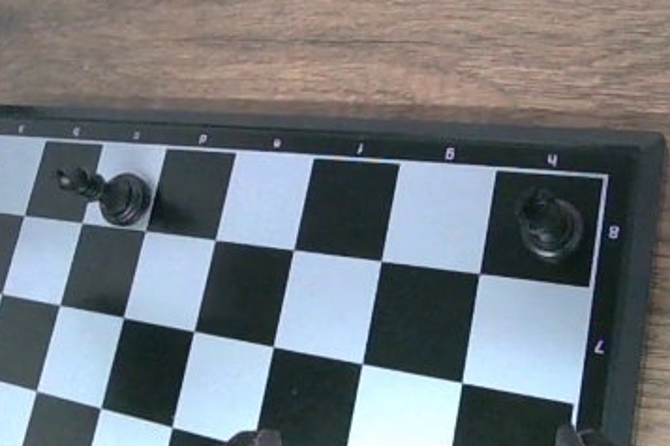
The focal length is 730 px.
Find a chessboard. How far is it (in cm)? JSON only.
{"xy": [406, 297], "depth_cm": 22.0}
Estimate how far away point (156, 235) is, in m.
0.261
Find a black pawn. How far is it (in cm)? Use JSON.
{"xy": [552, 225], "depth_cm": 18.9}
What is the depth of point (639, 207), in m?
0.202
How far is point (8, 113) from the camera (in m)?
0.309
